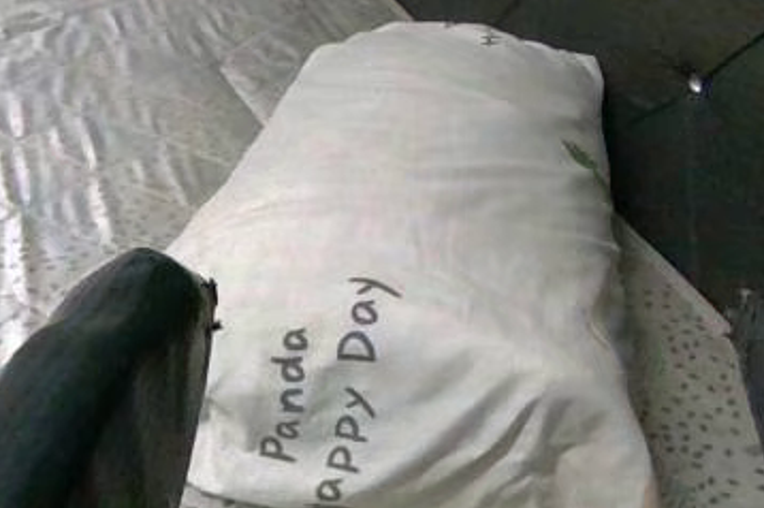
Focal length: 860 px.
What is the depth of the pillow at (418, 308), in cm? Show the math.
True span: about 27.3 cm
Edge pixels: (225, 325), (620, 292)
Apparent span = sqrt((620 - 225)^2 + (325 - 292)^2) = 396 px
Depth = focal length * true span / apparent span = 860 * 27.3 / 396 = 59.3 cm
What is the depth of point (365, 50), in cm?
85.1
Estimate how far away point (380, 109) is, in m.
0.69
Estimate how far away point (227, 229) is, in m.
0.60
